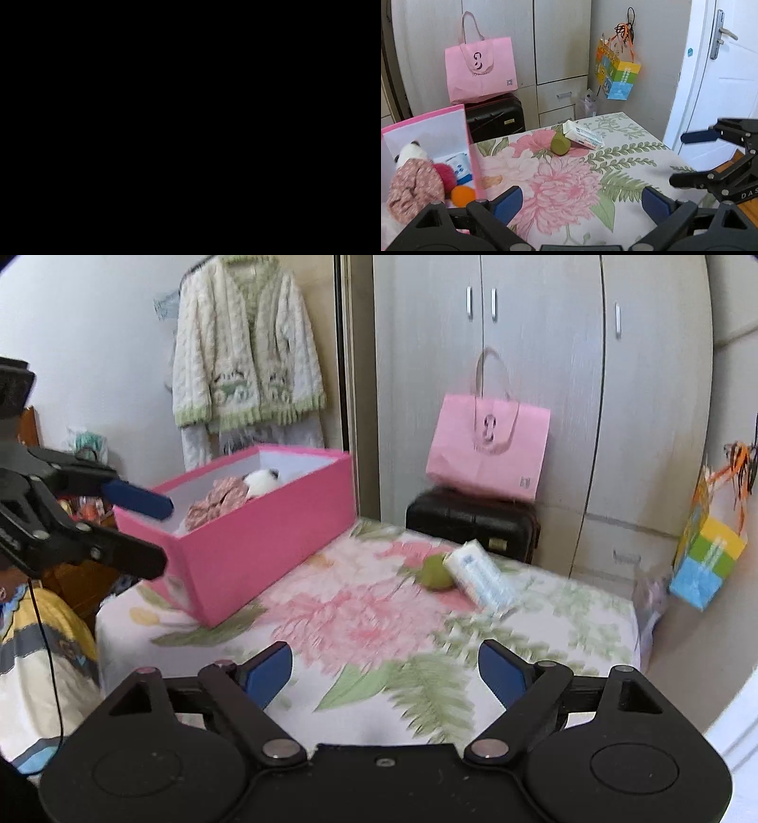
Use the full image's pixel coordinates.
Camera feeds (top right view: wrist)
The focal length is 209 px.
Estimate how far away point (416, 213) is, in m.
0.192
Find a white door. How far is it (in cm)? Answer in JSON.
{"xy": [731, 66], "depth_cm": 76.6}
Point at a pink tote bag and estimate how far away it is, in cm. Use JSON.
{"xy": [480, 69], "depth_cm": 79.3}
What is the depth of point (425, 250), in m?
0.048
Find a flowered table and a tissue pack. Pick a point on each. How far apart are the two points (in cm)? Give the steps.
Flowered table: pixel (577, 180), depth ≈ 36.8 cm
Tissue pack: pixel (583, 136), depth ≈ 41.3 cm
Gap in the image plane ≈ 8.1 cm
Depth gap = 41.3 − 36.8 = 4.5 cm
Straight-line distance = √(gap in the image plane² + depth gap²) = √(8.1² + 4.5²) = 9.3 cm
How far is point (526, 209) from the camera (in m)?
0.308
